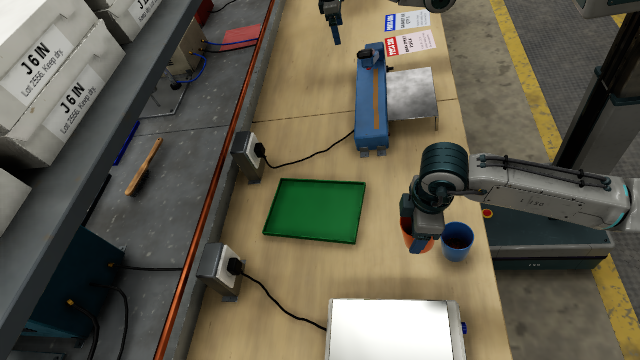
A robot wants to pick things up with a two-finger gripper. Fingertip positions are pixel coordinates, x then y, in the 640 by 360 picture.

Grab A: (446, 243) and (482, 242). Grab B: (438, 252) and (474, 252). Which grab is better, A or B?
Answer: B

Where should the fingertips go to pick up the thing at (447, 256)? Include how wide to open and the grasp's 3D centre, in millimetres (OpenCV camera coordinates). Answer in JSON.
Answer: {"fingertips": [[436, 250], [474, 255]], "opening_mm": 85, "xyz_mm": [320, 172, 822]}

